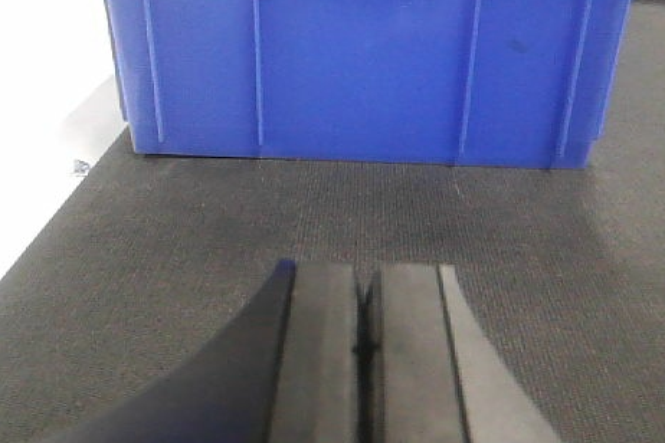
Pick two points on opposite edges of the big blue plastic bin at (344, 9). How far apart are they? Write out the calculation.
Real size ≈ 31.3 cm
Edges: (107, 1), (624, 19)
Size in the image = √((624 - 107)² + (19 - 1)²) = 517 px
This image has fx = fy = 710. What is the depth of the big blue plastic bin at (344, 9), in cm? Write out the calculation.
Depth = focal length · real size / size in the image = 710 · 31.3 / 517 = 43.0 cm
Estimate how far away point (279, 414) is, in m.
0.075
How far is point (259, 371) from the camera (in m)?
0.082
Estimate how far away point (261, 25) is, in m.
0.432
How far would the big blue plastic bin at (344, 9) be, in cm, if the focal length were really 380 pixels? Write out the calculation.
Depth = focal length · real size / size in the image = 380 · 31.3 / 517 = 23.0 cm
